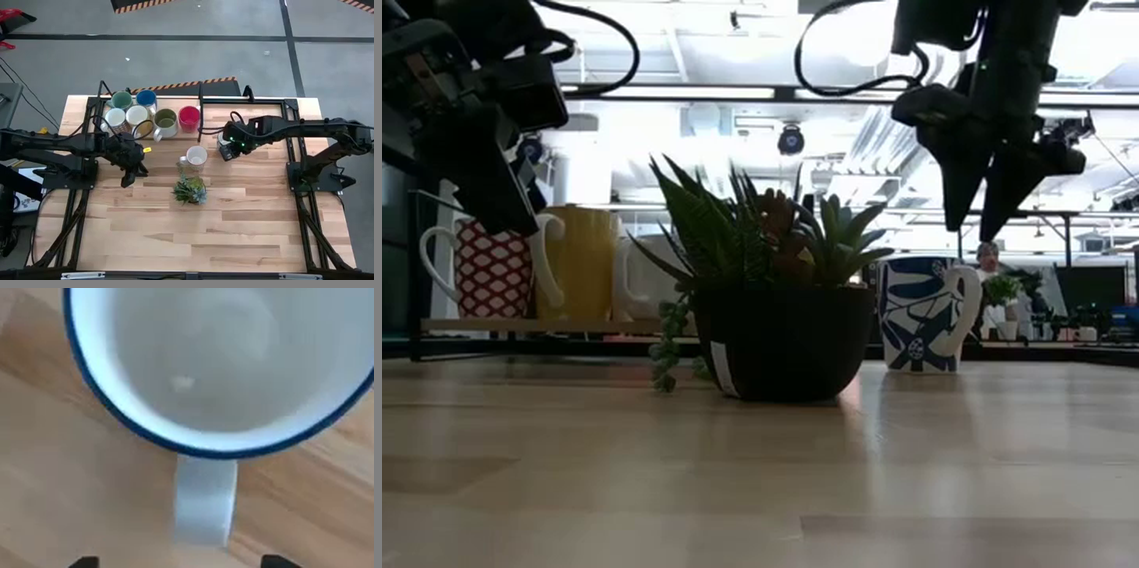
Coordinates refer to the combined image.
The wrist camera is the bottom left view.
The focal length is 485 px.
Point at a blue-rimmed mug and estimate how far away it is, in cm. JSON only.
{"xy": [233, 315], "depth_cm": 20.3}
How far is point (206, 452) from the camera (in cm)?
12.2
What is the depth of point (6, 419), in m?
0.23
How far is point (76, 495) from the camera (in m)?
0.23
